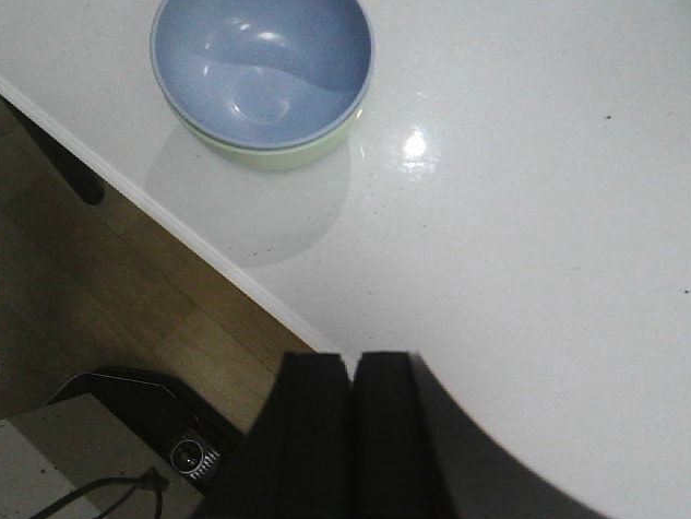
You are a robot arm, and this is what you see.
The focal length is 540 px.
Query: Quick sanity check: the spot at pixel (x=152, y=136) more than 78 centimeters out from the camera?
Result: no
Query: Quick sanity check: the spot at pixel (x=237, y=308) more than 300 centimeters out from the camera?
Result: no
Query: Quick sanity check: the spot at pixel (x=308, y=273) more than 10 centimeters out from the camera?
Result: yes
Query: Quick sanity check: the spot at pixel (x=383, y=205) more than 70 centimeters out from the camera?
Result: no
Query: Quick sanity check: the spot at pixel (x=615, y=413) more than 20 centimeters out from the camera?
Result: yes
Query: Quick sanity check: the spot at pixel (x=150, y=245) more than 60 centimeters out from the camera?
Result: yes
